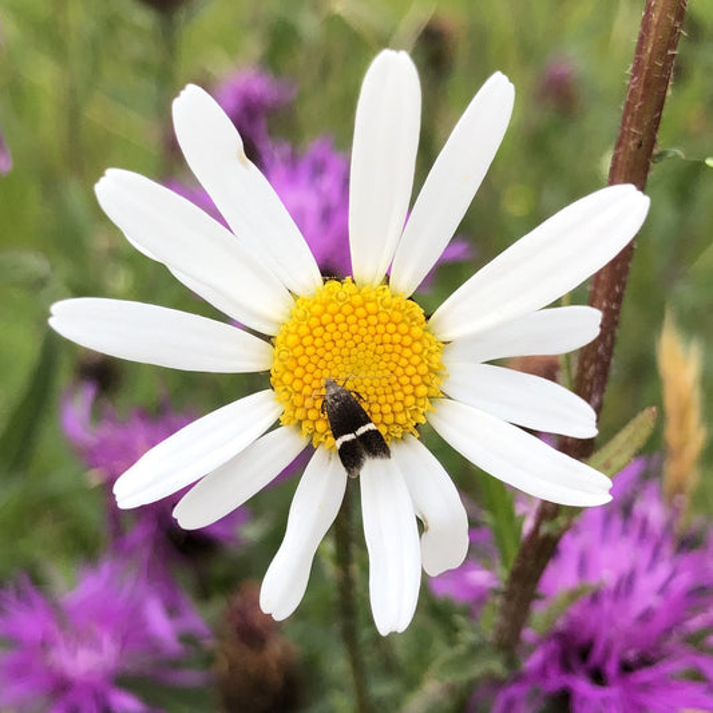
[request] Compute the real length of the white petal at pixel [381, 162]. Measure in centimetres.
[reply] My estimate is 1.8 centimetres.
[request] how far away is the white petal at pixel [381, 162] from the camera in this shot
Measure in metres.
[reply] Looks like 0.102 metres.
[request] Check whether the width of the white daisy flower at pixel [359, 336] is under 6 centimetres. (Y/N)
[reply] Y
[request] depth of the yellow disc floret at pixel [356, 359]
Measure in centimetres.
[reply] Approximately 10.7 centimetres.
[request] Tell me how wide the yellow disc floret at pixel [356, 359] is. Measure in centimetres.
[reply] 1.3 centimetres, roughly.
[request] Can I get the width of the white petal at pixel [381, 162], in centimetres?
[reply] Around 0.5 centimetres across.
